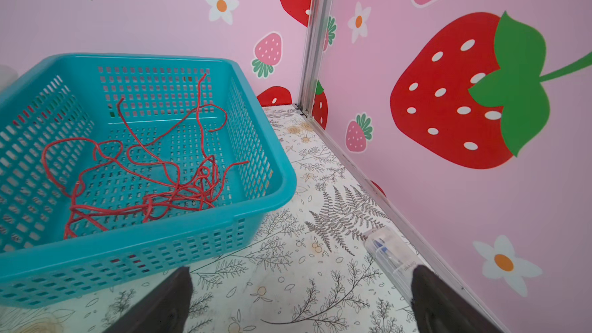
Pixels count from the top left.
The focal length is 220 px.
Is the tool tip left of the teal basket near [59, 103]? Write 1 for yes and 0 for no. 0
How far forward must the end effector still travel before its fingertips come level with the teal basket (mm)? around 229 mm
